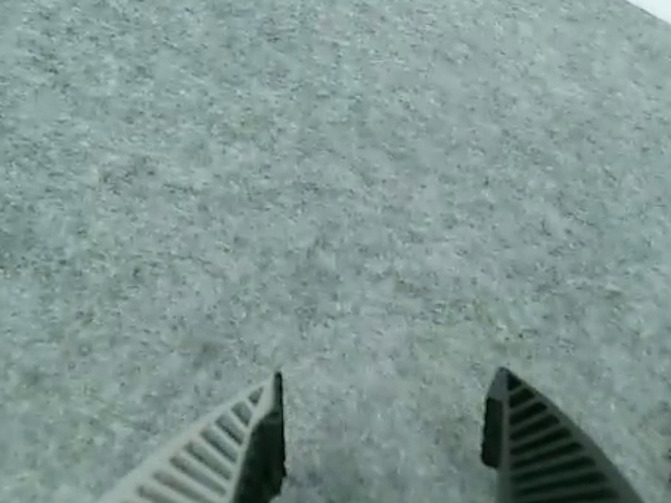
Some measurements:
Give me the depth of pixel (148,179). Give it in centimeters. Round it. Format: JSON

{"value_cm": 23}

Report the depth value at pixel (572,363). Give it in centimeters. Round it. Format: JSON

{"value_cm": 23}

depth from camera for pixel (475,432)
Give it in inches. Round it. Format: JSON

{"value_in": 8}

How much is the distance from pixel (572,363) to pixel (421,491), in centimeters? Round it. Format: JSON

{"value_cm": 8}

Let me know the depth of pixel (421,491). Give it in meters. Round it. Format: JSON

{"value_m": 0.19}

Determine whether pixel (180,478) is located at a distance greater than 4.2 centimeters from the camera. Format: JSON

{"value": true}

